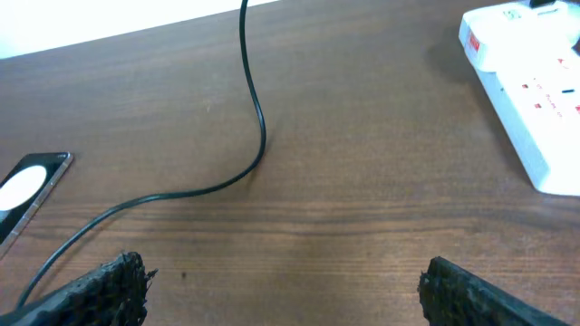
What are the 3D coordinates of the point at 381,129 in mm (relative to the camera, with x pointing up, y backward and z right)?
(29, -260, 83)

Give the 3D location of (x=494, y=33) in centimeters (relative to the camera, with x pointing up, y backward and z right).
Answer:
(9.9, -22.2, 15.8)

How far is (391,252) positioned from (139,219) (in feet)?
0.685

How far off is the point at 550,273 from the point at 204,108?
0.327 meters

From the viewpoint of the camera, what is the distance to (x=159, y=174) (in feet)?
0.943

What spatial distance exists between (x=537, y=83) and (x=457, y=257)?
0.150 meters

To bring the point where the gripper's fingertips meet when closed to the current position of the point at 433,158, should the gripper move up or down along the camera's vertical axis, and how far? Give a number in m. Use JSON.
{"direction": "up", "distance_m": 0.038}

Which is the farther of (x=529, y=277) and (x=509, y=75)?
(x=509, y=75)

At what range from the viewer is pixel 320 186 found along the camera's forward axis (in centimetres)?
23.7

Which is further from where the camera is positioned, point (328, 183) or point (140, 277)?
point (328, 183)

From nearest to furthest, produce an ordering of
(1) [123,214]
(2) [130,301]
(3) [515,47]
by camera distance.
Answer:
(2) [130,301] → (3) [515,47] → (1) [123,214]

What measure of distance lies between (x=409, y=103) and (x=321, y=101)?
3.32 inches

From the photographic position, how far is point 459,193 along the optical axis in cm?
20.7

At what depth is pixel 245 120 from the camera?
1.018 feet

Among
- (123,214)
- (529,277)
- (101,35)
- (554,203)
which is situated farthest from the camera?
(101,35)

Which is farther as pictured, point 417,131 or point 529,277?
point 417,131

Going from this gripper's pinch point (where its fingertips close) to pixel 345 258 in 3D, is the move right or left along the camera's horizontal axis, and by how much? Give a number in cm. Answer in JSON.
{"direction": "right", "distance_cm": 3.9}

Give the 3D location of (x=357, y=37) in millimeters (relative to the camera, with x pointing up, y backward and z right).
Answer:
(156, -365, 88)

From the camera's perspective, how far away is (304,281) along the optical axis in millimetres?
193

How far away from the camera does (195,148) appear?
0.982 feet

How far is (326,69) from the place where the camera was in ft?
1.104

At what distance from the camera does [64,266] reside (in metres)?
0.243

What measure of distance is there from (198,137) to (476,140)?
0.256 metres

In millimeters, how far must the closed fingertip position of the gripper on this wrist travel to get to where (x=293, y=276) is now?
110

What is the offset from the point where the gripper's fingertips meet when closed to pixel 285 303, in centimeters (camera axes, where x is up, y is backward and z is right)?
(-5.6, -9.2, -0.1)

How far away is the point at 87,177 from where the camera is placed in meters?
0.309

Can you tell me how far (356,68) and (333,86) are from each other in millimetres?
37
